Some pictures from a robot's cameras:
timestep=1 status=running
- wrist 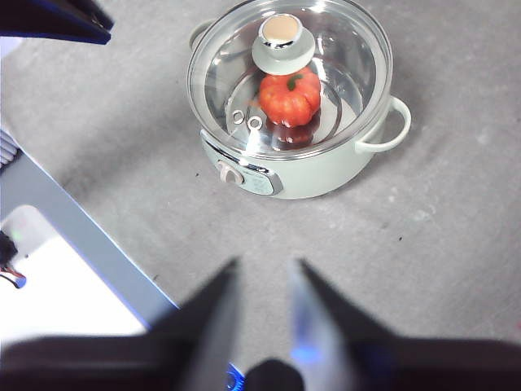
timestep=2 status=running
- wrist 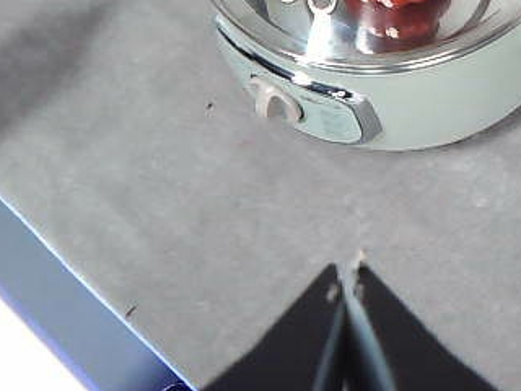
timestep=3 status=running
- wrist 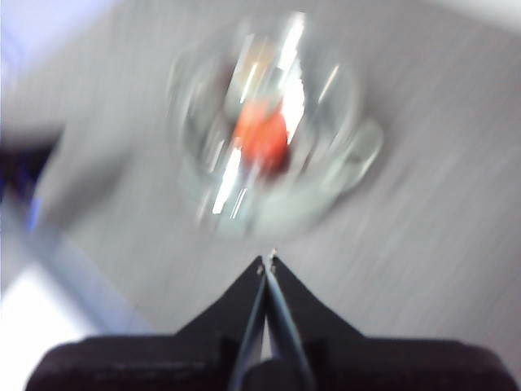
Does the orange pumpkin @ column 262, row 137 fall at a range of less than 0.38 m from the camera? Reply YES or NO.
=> NO
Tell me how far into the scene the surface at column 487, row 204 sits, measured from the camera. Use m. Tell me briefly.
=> Estimated at 0.519 m.
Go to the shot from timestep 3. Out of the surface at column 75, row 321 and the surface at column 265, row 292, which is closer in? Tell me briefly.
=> Pretty sure it's the surface at column 265, row 292.
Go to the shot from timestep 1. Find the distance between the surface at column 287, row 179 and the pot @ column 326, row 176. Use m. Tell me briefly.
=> Around 0.048 m.
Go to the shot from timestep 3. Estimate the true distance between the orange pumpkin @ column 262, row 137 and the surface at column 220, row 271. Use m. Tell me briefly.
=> 0.197 m
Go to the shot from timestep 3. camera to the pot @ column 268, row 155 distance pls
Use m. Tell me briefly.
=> Approximately 0.514 m.
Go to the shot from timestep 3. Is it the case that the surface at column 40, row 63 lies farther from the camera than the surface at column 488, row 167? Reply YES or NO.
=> YES
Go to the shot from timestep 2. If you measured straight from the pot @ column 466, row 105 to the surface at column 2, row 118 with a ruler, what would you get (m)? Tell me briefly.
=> 0.367 m or so.
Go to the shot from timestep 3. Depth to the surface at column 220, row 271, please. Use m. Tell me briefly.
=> Looks like 0.518 m.
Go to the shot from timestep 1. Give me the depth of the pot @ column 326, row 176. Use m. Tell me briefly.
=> Depth: 0.437 m.
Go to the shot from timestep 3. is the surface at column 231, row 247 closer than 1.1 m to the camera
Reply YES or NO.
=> YES
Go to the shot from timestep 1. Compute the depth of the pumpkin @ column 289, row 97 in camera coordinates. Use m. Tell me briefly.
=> It's about 0.456 m away.
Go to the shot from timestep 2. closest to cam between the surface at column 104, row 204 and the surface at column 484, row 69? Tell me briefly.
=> The surface at column 484, row 69 is in front.
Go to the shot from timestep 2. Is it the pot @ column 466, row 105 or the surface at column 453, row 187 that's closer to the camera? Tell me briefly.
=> The pot @ column 466, row 105, I think.
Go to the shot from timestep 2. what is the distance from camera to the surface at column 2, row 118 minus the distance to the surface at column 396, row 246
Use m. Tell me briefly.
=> 0.111 m.
